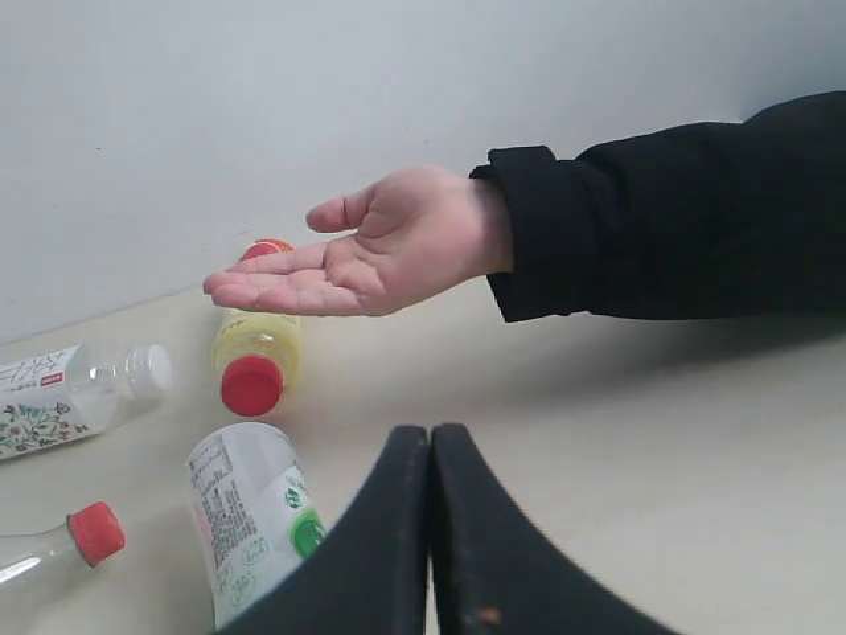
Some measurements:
The axial distance from the jaws to the yellow bottle near (258, 349) is 32.2 cm.
With respect to the fingers, the green-label bottle near (253, 517) is located on the left.
To center on the dark sleeve near (661, 218), the arm must translate right.
